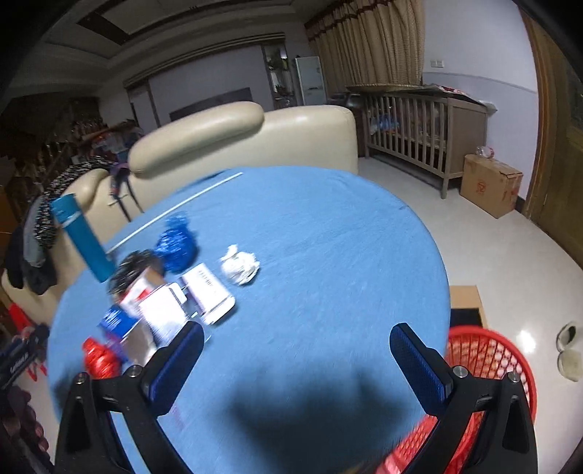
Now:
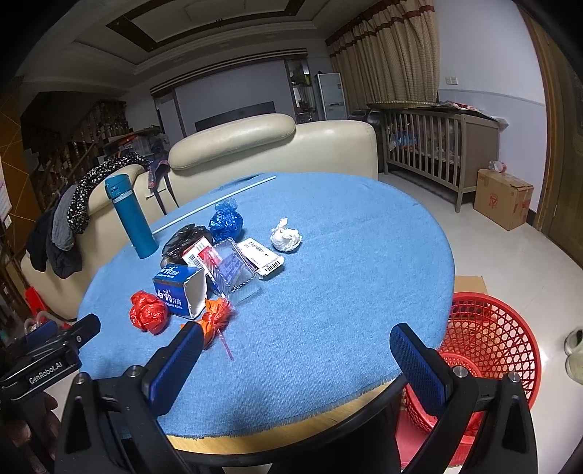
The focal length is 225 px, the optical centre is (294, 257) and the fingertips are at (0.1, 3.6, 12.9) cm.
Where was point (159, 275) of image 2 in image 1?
[103, 322]
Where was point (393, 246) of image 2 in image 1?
[373, 275]
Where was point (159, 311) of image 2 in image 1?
[109, 364]
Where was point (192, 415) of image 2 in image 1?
out of view
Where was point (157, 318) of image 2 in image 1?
[107, 372]
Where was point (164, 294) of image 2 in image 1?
[111, 344]
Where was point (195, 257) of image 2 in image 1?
[135, 302]
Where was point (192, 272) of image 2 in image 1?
[132, 323]
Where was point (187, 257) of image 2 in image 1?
[127, 301]
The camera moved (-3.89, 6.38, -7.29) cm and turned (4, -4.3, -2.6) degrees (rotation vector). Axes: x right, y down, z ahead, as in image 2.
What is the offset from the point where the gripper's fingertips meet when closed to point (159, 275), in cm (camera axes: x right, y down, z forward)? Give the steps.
In image 1: (103, 322)
Lens distortion: too large to triangulate
Estimated depth ≈ 29.8 cm
Right of the camera ≈ -20.6 cm
Down from the camera ≈ 2.7 cm
From the fingertips = (right, down, depth) − fingertips = (-20.6, 2.7, 29.8) − (0.1, 3.6, 12.9) = (-20.7, -0.9, 16.9) cm
Would closing now pinch that exact spot? no
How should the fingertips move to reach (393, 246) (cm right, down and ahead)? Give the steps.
In image 1: (373, 275)
Lens distortion: small
With the camera's turn undone = (373, 275) rotated by (-4, 4.3, 2.6) degrees = (392, 296)
Disparity in y = 296 − 246 = 50 px
Pixels from centre = 296 − 257 = 39 px
Depth = (focal length × move down − pixels from centre × move ahead) / disparity = (225 × 6.38 − 39 × (-7.29)) / 50 = (1435.5 − (-284.31)) / 50 = 1719.81 / 50 = 34.4 cm
Right of the camera ≈ 16.2 cm
Down from the camera ≈ -1.8 cm
From the fingertips = (right, down, depth) − fingertips = (16.2, -1.8, 34.4) − (0.1, 3.6, 12.9) = (16.1, -5.4, 21.5) cm
Would closing now pinch that exact spot? no
